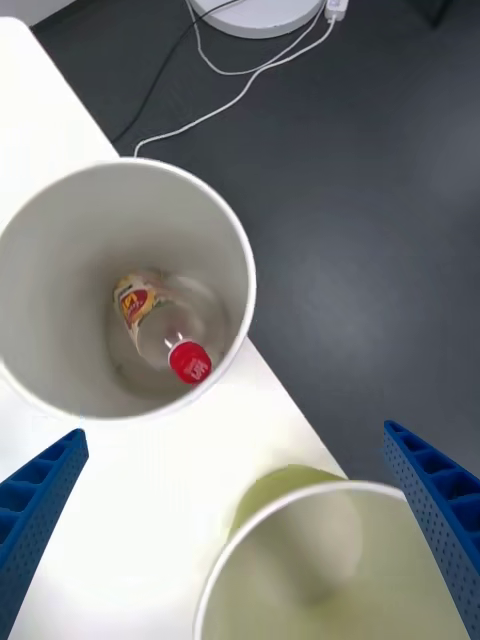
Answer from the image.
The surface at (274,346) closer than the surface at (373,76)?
yes

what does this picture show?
a top-down view from a gripper with blue fingers, looking at two open bins and a white surface above a dark floor.

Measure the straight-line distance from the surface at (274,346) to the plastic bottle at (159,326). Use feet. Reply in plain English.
My estimate is 3ft.

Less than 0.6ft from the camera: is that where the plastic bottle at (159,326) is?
no

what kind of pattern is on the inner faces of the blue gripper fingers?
rows of small dots

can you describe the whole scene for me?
two round open containers sit on or by a white surface, seen from above, and one of them has a clear bottle with a red cap lying inside. blue gripper fingers poke in from both sides near the bottom. beyond the white surface there's a dark floor with a white cable and a dark cable running to the top of the view.

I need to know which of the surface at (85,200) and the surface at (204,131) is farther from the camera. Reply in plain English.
The more distant is the surface at (204,131).

